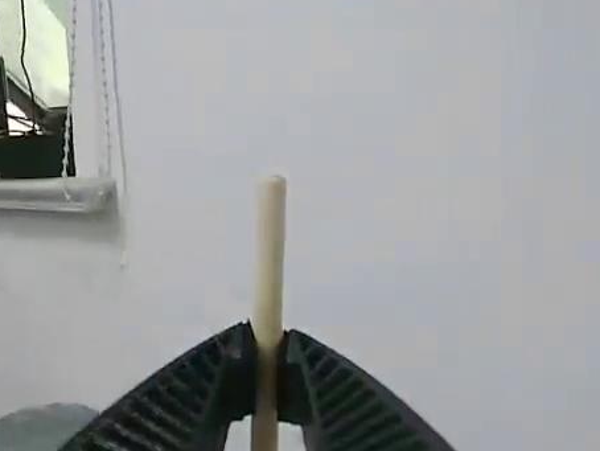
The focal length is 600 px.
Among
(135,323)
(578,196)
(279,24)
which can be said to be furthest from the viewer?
(135,323)

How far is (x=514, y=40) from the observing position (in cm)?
36.6

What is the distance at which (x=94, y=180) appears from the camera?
54.9 cm

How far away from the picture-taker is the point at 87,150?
22.25 inches

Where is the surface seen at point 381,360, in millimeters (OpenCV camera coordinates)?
(59, 98, 441)

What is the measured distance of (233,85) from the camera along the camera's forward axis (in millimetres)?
472

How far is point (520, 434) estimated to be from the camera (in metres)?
0.395

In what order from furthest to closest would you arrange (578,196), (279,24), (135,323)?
1. (135,323)
2. (279,24)
3. (578,196)

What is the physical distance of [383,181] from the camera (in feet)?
1.373

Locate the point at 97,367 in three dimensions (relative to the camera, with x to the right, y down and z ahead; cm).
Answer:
(-20.6, 14.3, 60.8)

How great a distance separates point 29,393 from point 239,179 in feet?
1.297

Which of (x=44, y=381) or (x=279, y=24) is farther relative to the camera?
(x=44, y=381)

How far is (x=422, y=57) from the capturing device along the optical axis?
0.395 meters

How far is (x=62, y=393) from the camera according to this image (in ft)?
2.115

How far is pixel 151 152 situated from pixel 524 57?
1.026ft

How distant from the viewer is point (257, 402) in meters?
0.126

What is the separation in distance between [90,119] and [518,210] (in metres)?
0.388

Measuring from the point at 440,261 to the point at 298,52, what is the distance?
18.3 centimetres

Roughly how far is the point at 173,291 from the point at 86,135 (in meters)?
0.172

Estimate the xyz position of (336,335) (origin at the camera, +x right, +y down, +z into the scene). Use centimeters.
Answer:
(2.7, 8.3, 45.6)

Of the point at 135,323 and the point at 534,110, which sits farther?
the point at 135,323

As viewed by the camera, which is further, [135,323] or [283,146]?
[135,323]

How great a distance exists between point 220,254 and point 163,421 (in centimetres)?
41.2
